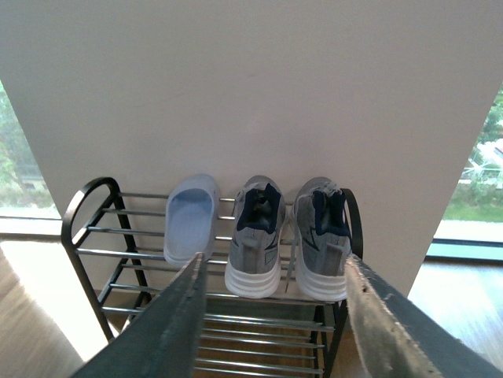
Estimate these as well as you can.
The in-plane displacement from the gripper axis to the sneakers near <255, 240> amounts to 0.4 cm left and 18.6 cm down.
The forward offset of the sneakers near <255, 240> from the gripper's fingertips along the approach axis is 24.4 cm.
